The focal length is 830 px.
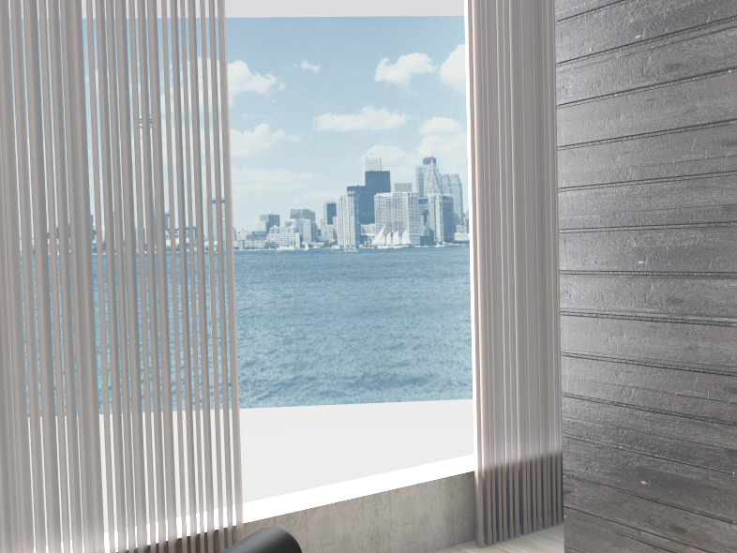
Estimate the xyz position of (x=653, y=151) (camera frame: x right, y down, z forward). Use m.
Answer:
(0.77, -0.34, 2.25)

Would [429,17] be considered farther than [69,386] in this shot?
Yes

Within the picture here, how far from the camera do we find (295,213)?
103 ft

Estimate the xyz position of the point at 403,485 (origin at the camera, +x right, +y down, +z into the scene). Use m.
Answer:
(0.12, 0.74, 2.92)

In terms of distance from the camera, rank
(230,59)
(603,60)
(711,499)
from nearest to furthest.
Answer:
(711,499) < (603,60) < (230,59)

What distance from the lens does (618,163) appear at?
7.72 ft

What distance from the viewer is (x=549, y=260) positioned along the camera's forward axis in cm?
318

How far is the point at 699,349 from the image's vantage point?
2.16 m

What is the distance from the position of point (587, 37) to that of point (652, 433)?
115 centimetres

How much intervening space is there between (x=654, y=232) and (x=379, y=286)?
2958 cm

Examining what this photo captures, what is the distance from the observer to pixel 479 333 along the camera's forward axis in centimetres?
304

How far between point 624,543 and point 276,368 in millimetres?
29719

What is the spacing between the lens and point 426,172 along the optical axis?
104ft

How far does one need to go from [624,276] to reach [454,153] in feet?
98.4

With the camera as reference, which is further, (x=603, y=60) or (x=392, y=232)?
(x=392, y=232)

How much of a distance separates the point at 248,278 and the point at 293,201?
132 inches

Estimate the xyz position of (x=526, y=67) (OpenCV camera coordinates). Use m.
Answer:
(0.59, -0.77, 3.09)

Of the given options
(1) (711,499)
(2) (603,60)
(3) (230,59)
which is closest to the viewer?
(1) (711,499)

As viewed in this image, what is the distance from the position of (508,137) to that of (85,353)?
5.51 feet

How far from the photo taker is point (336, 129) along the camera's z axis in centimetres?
3152

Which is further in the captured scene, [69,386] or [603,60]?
[603,60]

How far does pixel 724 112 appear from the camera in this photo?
6.80ft

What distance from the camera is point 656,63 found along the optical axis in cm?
223
